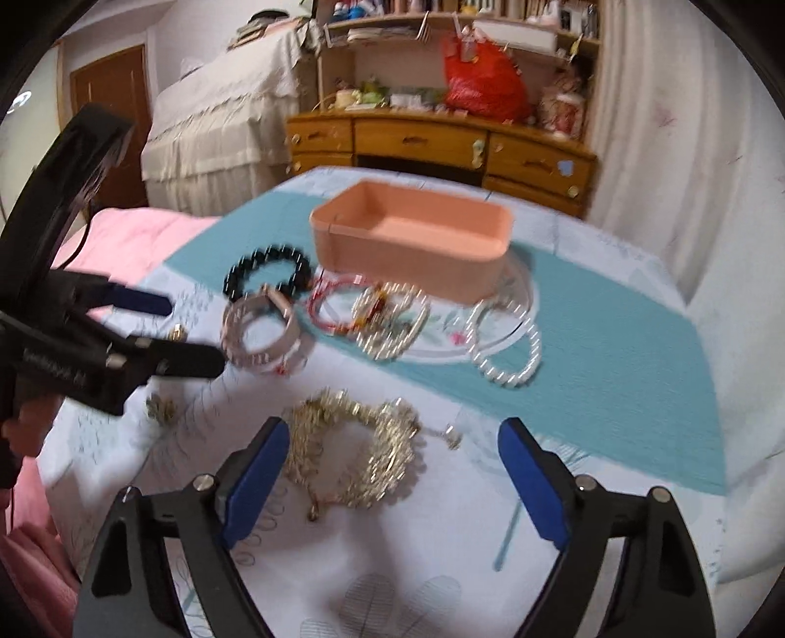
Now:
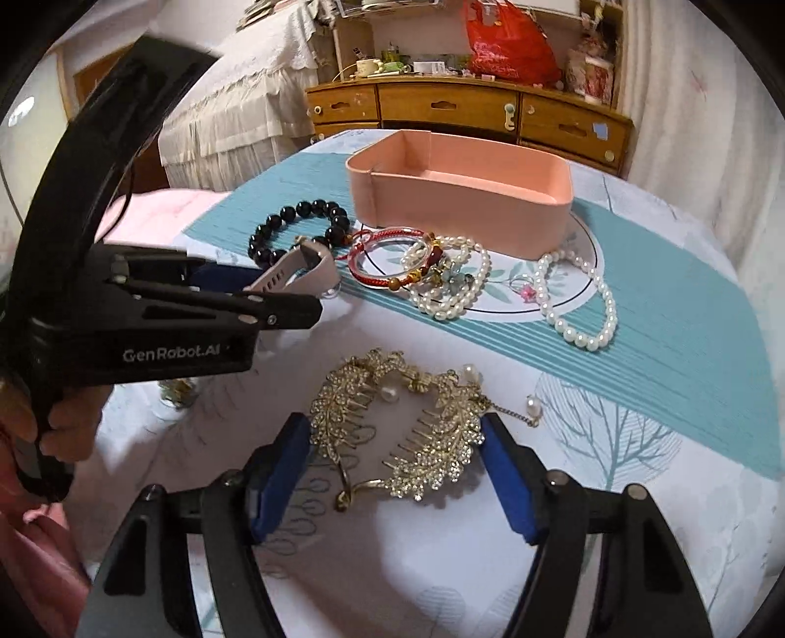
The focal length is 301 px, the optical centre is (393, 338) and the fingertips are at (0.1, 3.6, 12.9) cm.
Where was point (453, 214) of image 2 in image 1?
[400, 265]
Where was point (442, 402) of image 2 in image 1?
[380, 430]
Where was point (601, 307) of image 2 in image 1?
[527, 348]
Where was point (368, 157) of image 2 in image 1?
[330, 210]
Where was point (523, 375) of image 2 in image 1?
[446, 407]
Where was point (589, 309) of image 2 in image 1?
[515, 349]
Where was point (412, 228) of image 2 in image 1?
[364, 277]
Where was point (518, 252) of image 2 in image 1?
[456, 298]
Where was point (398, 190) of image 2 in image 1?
[353, 243]
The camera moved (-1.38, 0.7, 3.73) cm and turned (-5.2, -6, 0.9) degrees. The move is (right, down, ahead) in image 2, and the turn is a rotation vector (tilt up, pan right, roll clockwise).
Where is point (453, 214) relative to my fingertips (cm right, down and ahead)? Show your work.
Match in image 1: (400, 265)
Lens distortion: too large to triangulate
Depth by eye ≈ 19.0 cm
Right of the camera ≈ 4.1 cm
Down from the camera ≈ -8.4 cm
From the fingertips = (right, down, depth) − fingertips = (4.1, -8.4, 19.0) − (0.1, 3.6, 12.9) = (4.0, -12.0, 6.1) cm
If I closed now, would that point be between the fingertips? no
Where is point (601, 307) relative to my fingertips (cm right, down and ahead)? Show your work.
Match in image 1: (527, 348)
Lens distortion: too large to triangulate
Depth by eye ≈ 16.5 cm
Right of the camera ≈ 13.8 cm
Down from the camera ≈ -2.1 cm
From the fingertips = (right, down, depth) − fingertips = (13.8, -2.1, 16.5) − (0.1, 3.6, 12.9) = (13.7, -5.7, 3.6) cm
If I closed now, would that point be between the fingertips? no
